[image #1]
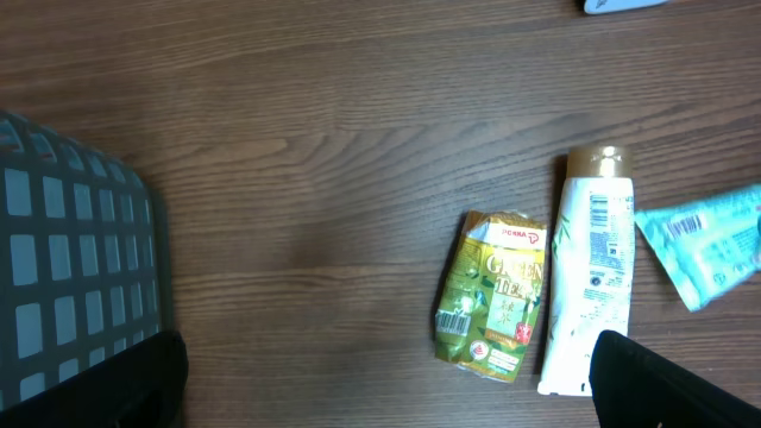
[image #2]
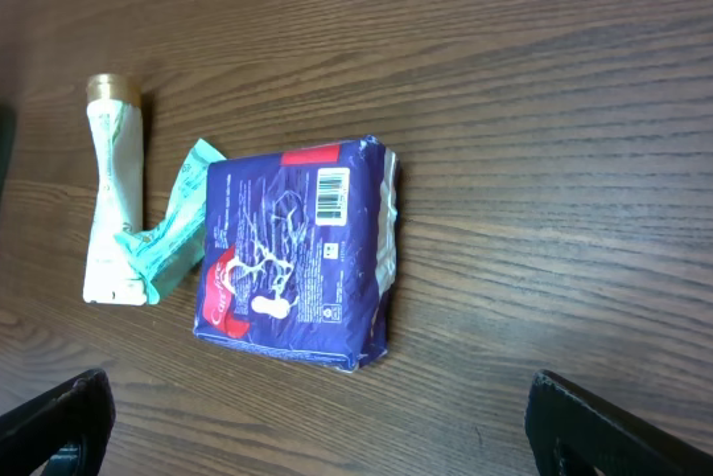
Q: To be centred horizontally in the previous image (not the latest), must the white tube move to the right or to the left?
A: Left
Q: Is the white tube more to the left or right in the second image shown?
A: Left
